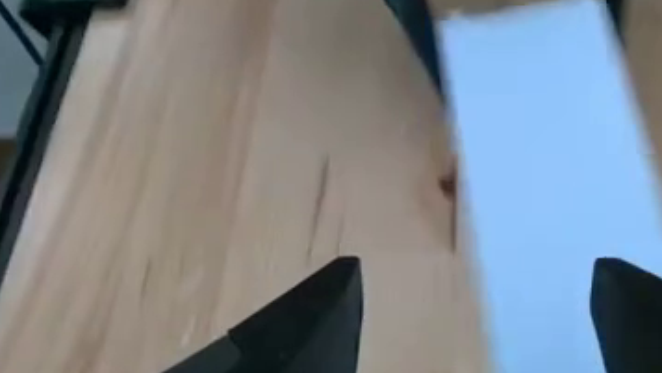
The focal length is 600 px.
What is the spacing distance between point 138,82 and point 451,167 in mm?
160

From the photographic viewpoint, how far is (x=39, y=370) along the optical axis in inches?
9.98

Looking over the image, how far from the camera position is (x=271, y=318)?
0.082m

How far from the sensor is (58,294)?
10.50 inches

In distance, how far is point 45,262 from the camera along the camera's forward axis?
0.275 m

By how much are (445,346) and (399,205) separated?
0.058 m

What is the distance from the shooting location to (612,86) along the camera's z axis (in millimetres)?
166

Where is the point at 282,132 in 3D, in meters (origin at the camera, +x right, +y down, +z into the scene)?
(-0.020, -0.023, 0.270)

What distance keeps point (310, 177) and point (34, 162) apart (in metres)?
0.135

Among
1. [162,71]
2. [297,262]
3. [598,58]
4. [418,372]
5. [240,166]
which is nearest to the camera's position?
[598,58]

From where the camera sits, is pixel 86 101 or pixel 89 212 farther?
pixel 86 101

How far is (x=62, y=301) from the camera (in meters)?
0.264

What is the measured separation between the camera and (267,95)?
28.1 cm

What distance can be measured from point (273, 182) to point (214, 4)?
111 mm

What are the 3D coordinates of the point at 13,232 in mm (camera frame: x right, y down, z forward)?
(-136, 20, 287)

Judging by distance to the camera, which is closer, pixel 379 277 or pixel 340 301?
pixel 340 301

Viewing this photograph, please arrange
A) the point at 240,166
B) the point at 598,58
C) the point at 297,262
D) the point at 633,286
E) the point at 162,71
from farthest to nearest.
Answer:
the point at 162,71, the point at 240,166, the point at 297,262, the point at 598,58, the point at 633,286

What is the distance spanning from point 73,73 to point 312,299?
0.898 feet

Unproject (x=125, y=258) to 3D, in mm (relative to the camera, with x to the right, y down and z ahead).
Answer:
(-83, 30, 265)

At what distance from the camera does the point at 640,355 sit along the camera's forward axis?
8.2cm

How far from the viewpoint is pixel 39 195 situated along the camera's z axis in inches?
11.52

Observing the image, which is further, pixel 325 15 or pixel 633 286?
pixel 325 15

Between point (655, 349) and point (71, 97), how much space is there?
29.8cm
